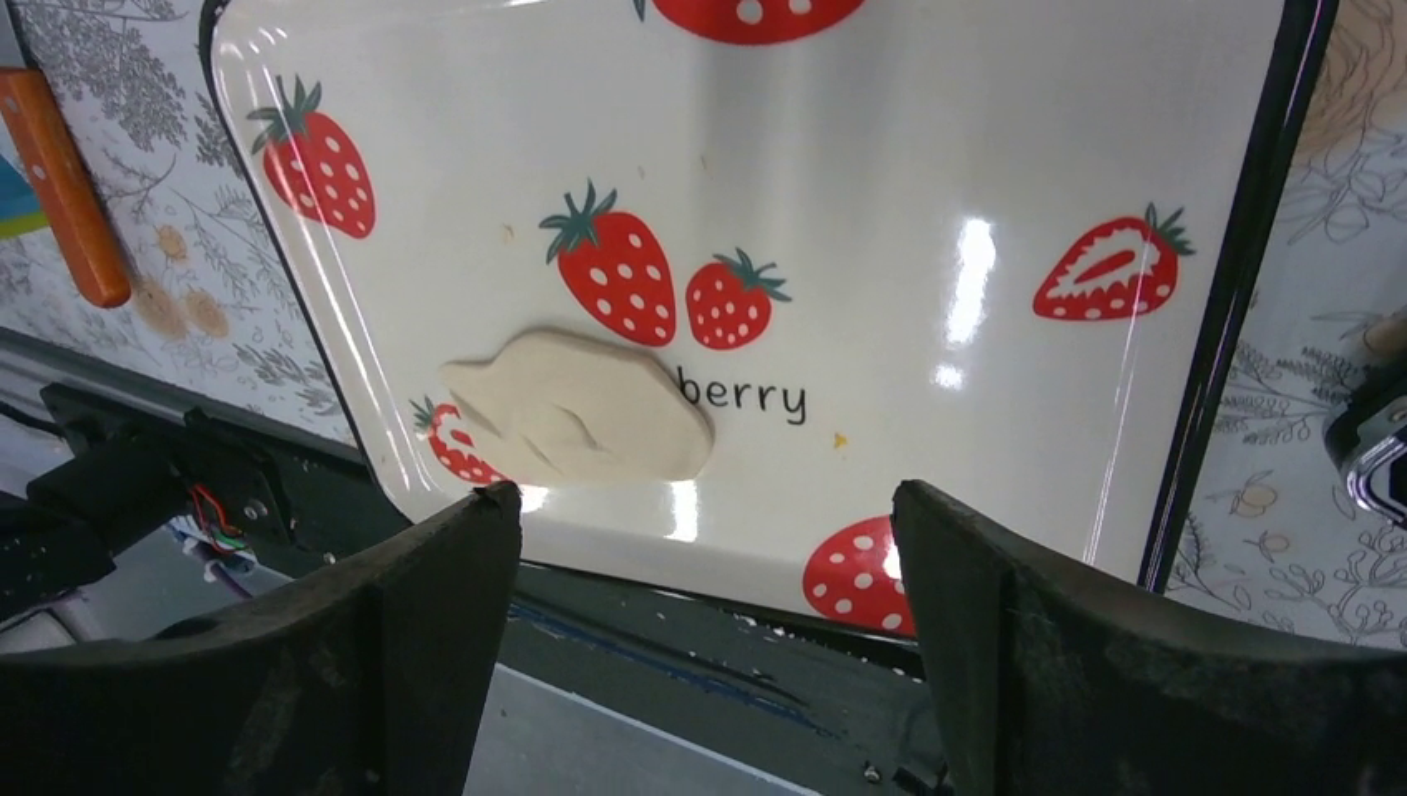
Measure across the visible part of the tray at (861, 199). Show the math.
Actual span ≈ 35.6 cm
Edge pixels: (311, 316), (1233, 316)
Span in pixels = 1233 − 311 = 922 px
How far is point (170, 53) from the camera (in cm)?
29.7
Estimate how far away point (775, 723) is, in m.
0.38
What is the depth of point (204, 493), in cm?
46.3
